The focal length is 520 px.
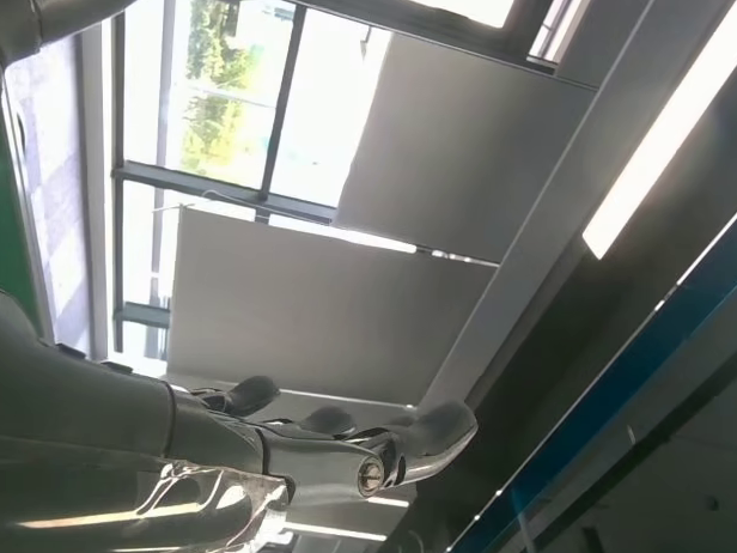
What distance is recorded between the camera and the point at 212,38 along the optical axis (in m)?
3.114

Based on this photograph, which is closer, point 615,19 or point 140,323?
point 615,19

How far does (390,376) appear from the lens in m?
4.633

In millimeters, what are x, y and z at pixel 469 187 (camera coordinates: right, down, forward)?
(687, -610, 3592)

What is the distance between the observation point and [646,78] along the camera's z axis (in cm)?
299.4

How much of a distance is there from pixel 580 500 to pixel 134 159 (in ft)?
11.613

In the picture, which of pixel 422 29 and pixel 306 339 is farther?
pixel 306 339

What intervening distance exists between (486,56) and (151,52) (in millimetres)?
2042

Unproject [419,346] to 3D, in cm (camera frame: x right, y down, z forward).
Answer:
(42.6, 59.8, 441.9)

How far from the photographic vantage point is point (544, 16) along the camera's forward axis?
2.994 metres

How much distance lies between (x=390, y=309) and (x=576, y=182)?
163.0cm

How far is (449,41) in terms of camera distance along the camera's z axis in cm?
304.9

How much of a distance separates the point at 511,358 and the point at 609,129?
1.839 m

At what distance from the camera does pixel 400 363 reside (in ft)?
14.897

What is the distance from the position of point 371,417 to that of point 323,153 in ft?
8.110

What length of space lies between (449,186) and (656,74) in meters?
1.318

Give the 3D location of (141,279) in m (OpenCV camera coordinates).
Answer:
(-1.915, 0.025, 4.233)

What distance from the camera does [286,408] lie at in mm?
4517

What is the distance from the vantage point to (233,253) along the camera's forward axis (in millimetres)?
3714

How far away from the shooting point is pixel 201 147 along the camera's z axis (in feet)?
11.588

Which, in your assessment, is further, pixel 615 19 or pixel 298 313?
pixel 298 313
